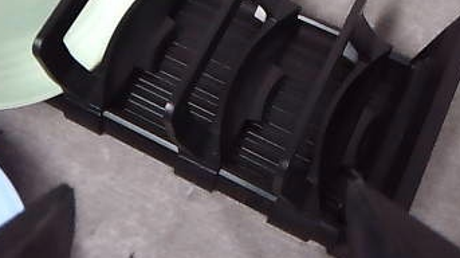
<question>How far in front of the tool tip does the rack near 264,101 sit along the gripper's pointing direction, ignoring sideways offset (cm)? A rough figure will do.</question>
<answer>19 centimetres</answer>
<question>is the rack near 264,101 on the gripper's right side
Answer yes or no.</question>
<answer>yes</answer>
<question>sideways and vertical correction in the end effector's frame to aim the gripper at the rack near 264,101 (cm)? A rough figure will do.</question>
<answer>3 centimetres right, 7 centimetres down</answer>
